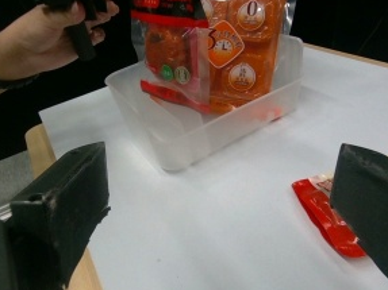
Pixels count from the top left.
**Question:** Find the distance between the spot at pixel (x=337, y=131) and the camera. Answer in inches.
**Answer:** 14.2 inches

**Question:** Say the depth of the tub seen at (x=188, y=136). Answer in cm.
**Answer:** 31.9 centimetres

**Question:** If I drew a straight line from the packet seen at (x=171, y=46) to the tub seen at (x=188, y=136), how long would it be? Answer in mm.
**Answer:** 96 millimetres

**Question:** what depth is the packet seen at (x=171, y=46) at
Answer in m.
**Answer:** 0.300 metres

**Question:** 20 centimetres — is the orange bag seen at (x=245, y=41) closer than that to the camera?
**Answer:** no

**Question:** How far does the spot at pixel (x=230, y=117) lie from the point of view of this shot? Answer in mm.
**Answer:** 341 millimetres

